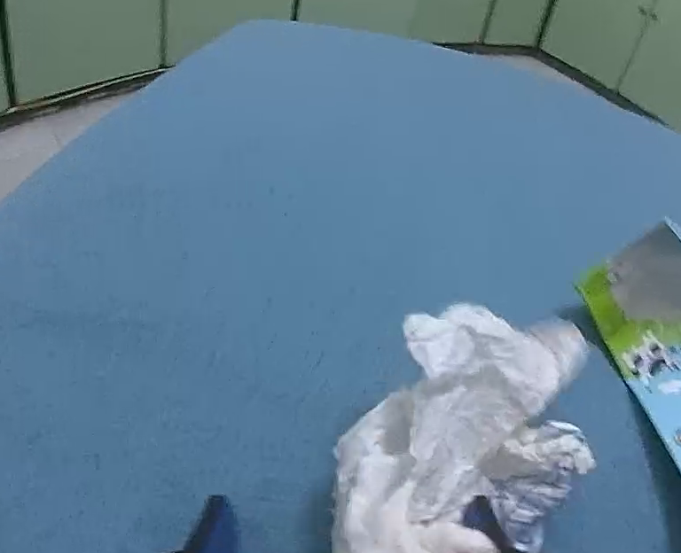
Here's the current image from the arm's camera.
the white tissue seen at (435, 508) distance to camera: 93 mm
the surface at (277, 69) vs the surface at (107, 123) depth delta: 71 mm
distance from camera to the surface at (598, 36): 2084 mm
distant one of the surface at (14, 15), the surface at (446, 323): The surface at (14, 15)
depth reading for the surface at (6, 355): 138 mm
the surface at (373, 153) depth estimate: 249 mm
